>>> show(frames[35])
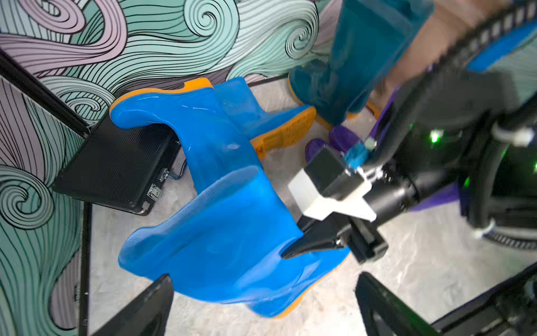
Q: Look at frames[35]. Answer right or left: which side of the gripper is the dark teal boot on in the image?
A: right
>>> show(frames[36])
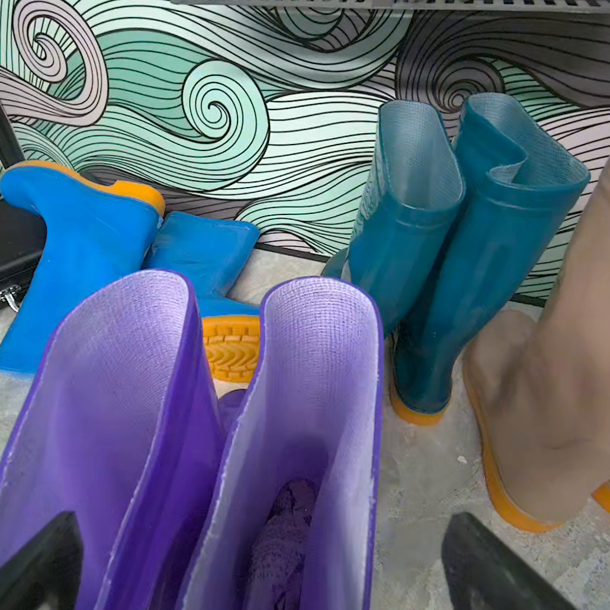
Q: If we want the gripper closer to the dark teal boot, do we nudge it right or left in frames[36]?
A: right
